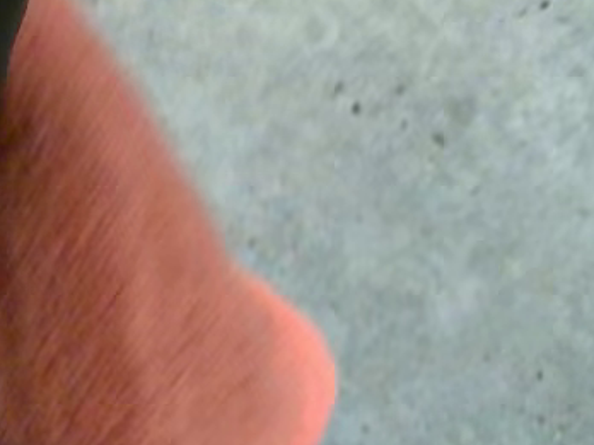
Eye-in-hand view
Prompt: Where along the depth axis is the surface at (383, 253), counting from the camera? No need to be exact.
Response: About 58 cm.

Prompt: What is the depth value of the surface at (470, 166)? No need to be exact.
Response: About 56 cm.

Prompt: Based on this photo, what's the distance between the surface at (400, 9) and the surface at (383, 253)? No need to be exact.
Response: About 21 cm.

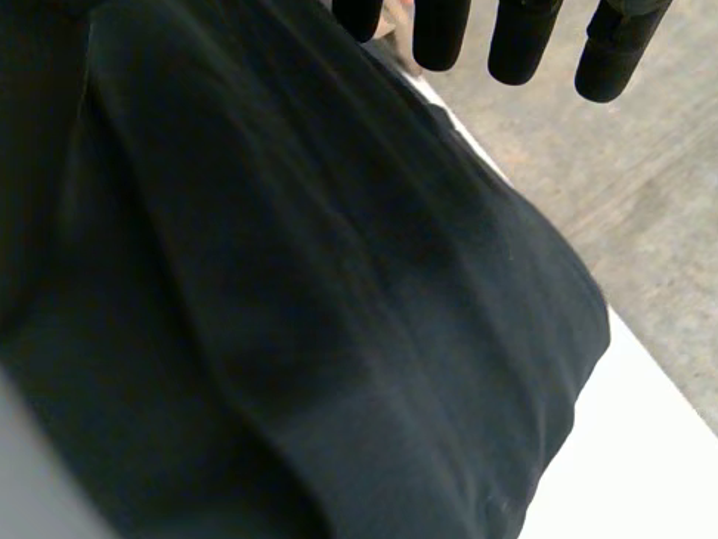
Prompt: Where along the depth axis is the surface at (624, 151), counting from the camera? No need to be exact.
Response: About 69 cm.

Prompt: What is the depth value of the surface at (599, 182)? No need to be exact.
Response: About 70 cm.

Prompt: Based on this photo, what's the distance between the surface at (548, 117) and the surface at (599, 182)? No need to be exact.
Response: About 10 cm.

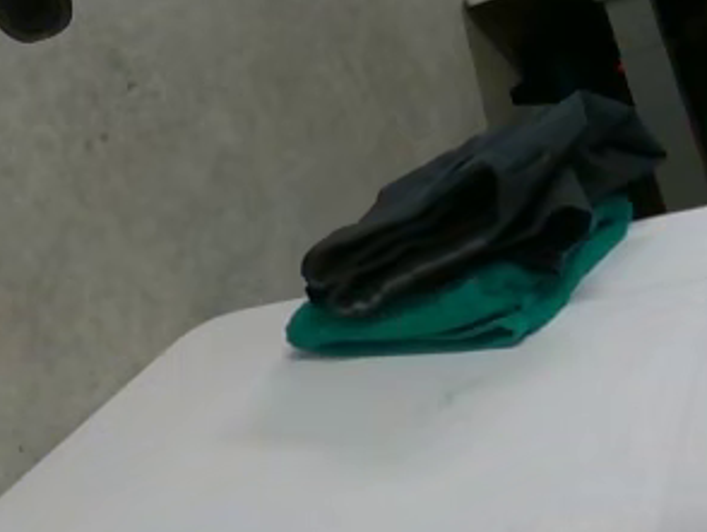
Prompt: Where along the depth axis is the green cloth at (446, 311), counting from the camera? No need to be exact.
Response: About 64 cm.

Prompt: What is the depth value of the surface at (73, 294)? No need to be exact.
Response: About 86 cm.

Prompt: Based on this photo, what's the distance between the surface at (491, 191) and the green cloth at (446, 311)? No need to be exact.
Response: About 9 cm.

